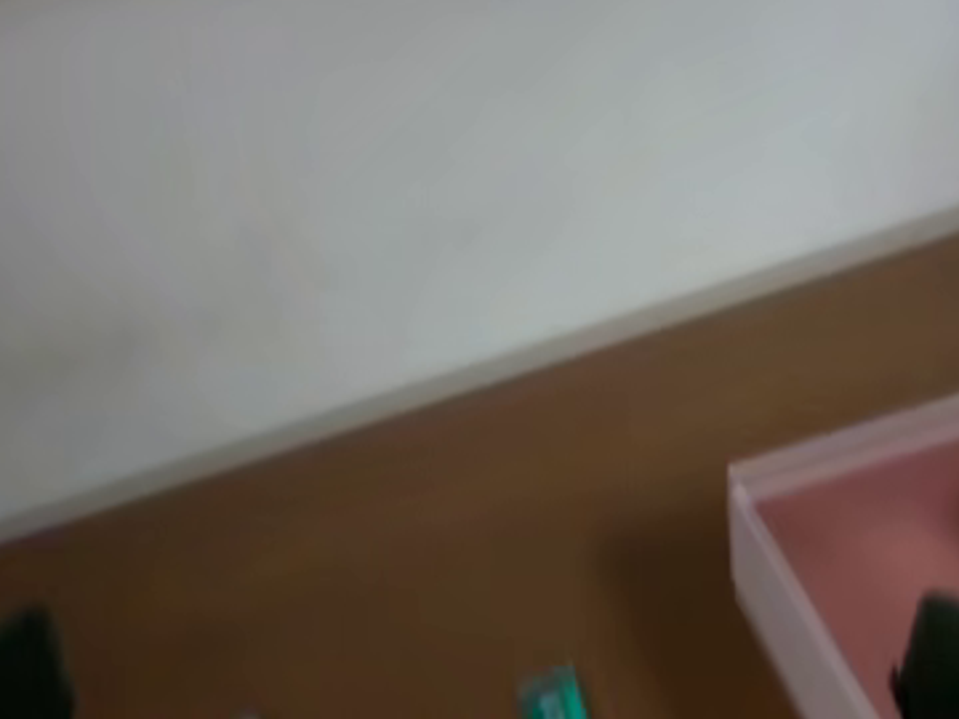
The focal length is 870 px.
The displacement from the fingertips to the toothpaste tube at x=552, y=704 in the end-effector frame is 3 cm right, 31 cm down and 26 cm forward.
